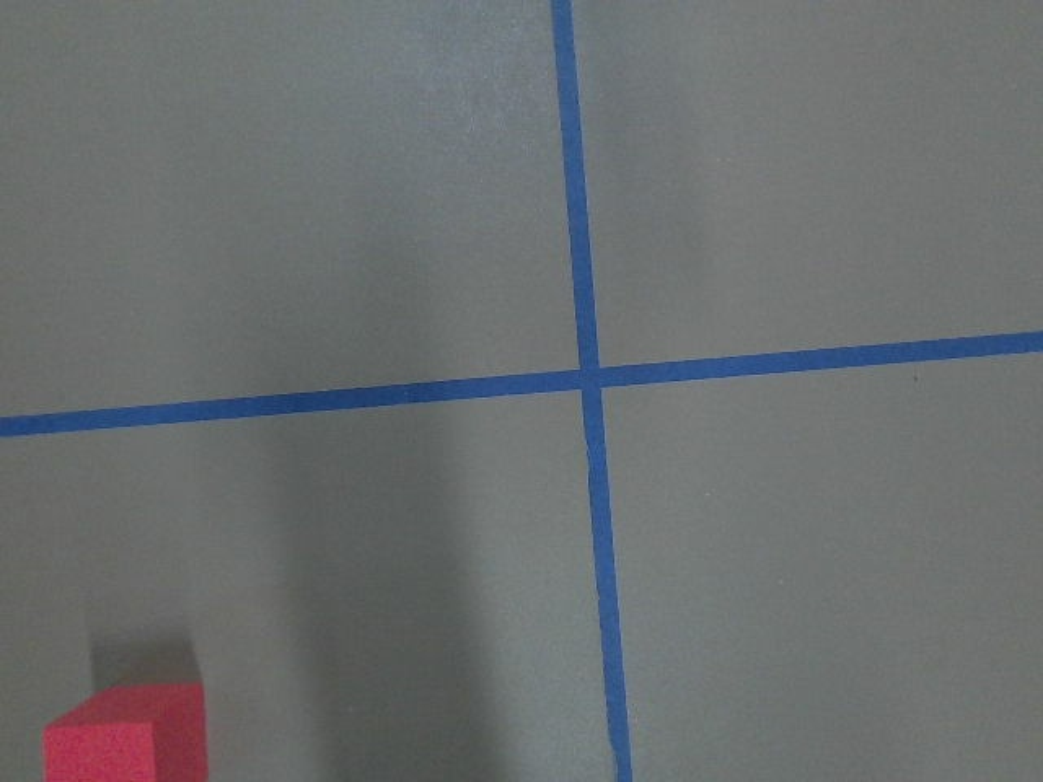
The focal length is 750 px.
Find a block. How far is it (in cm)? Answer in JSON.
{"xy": [136, 732], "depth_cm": 33.2}
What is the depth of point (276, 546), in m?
0.382
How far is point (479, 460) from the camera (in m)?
0.381
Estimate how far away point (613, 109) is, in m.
0.382
